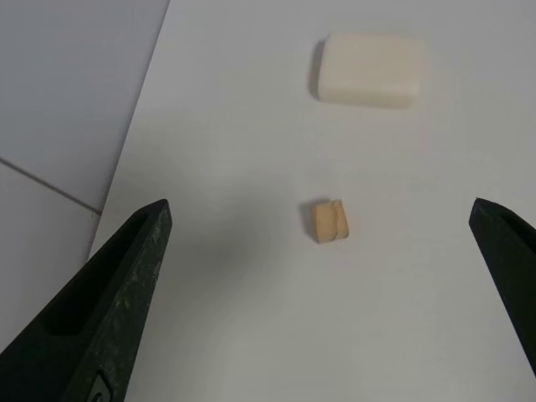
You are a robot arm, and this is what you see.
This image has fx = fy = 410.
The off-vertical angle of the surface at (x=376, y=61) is 89 deg.
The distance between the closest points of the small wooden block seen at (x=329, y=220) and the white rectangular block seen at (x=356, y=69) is 94 millimetres.
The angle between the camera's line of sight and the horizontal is 70 deg.
